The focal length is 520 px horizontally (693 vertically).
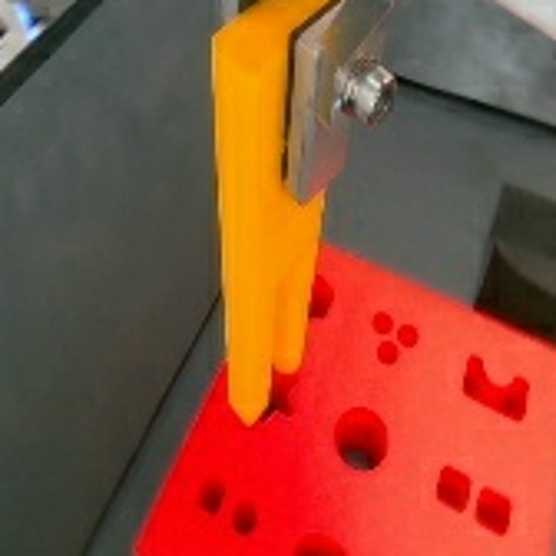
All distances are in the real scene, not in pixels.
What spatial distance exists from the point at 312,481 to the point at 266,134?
255mm

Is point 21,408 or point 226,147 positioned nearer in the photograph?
point 226,147

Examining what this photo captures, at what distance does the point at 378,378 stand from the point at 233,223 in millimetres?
257

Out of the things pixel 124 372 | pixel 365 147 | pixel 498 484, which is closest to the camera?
pixel 498 484

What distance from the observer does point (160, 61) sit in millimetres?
459

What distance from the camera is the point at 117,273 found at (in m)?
0.41

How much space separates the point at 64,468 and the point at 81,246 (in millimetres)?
123

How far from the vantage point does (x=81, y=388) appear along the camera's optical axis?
38.3cm

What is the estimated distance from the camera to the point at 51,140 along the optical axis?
385 mm

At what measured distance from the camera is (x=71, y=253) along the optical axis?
387 millimetres

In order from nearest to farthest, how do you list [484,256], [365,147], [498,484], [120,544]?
[498,484], [120,544], [484,256], [365,147]

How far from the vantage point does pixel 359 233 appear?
517 mm

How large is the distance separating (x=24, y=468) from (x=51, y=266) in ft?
0.35

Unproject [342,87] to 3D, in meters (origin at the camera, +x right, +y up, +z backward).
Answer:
(0.014, 0.031, -0.111)

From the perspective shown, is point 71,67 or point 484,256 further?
point 484,256

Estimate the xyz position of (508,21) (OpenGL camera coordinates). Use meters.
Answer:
(0.258, 0.216, -0.582)

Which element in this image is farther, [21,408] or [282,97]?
[21,408]

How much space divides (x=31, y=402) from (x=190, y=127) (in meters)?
0.23

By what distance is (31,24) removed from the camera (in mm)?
614

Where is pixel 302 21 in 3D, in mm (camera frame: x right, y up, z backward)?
(6, 45, -120)

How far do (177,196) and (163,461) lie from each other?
0.17 metres

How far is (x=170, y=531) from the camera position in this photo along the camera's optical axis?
334mm

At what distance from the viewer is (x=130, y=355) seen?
412 mm
